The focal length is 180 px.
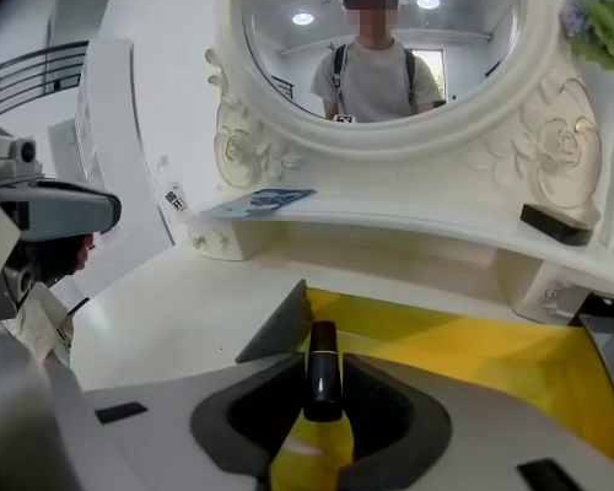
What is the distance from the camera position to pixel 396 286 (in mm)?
203

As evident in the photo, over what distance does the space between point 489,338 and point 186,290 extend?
36.4 cm

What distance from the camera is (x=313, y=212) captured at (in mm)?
196

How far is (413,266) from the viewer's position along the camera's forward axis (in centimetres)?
22.8

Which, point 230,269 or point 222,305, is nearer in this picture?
point 222,305

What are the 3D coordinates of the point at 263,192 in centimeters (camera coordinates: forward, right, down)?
(32.5, -7.8, -9.5)

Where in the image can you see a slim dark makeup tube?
[322, 368]

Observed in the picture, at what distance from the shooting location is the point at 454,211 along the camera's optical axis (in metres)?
0.159

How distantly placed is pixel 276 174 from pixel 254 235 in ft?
0.383

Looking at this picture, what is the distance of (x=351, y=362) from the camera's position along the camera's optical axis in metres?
0.084

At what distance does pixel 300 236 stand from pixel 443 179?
0.250 meters

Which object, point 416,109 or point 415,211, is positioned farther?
point 416,109

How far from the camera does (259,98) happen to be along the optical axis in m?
0.268

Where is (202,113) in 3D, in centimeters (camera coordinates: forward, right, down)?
(34.4, -23.3, -29.2)

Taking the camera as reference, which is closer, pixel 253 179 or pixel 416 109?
pixel 416 109

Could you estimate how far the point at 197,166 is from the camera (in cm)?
41.4

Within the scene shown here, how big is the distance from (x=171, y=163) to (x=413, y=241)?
1.772 ft

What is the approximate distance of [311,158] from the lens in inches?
11.18
